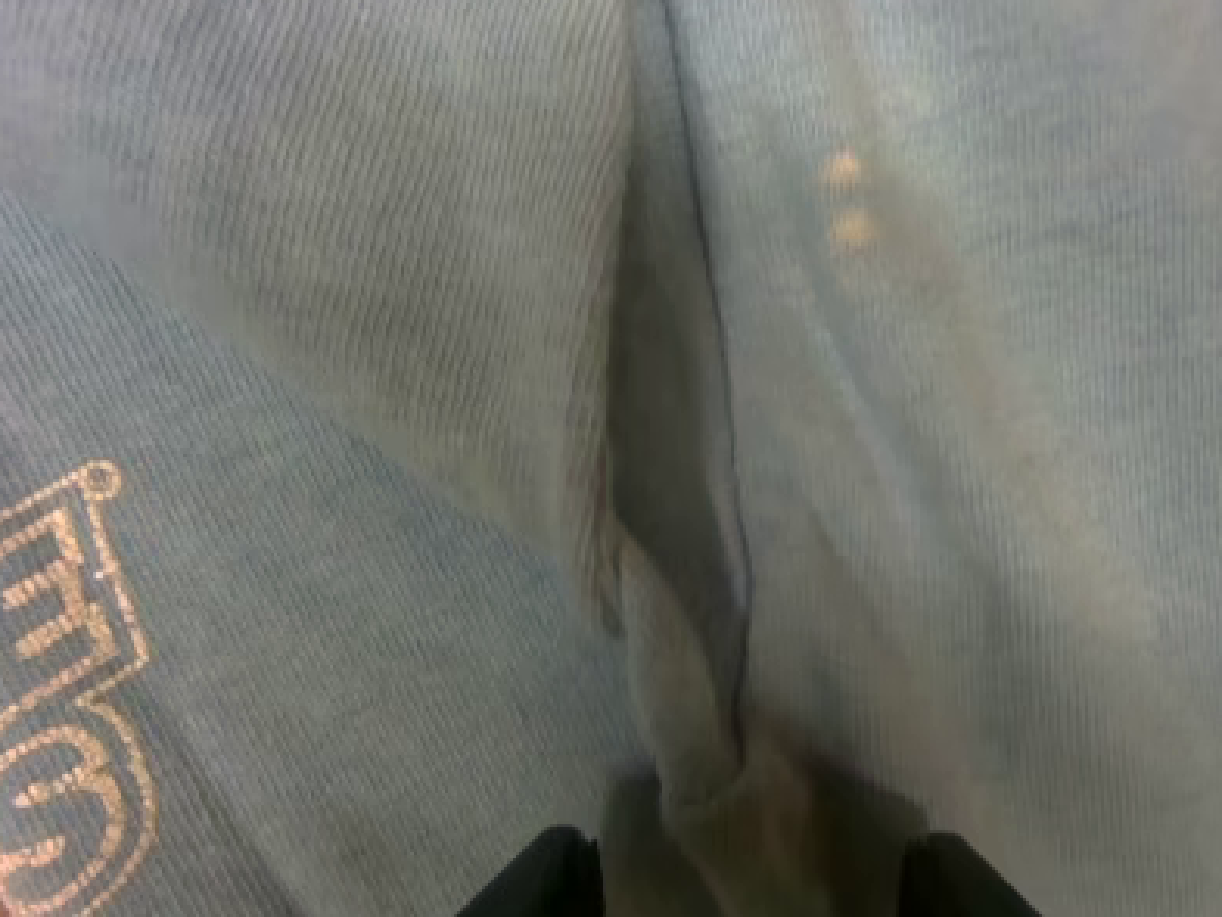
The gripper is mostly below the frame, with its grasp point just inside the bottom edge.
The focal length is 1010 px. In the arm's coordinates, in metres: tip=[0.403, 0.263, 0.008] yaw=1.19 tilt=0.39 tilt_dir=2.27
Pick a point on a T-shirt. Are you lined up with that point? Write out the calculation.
T-shirt: at (750, 414)
Where the gripper would land: (726, 841)
Offset right in the picture ≈ 0.003 m
Offset up in the picture ≈ 0.044 m
Picture right, in the arm's axes = (cos(yaw), sin(yaw)) = (cos(1.19), sin(1.19)) = (0.372, 0.928)
Picture up, in the arm's axes = (-sin(yaw), cos(yaw)) = (-0.928, 0.372)
Move = offset right × picture right + offset up × picture up = 0.003 × (0.372, 0.928) + 0.044 × (-0.928, 0.372) = (-0.040, 0.019) m
Goal = tip + move = (0.403, 0.263) + (-0.040, 0.019) = (0.363, 0.282) m
Distance to move = √((-0.040)² + 0.019²) = 0.044 m
Lined up (within 0.02 m)? 0.044 ≥ 0.02, so no
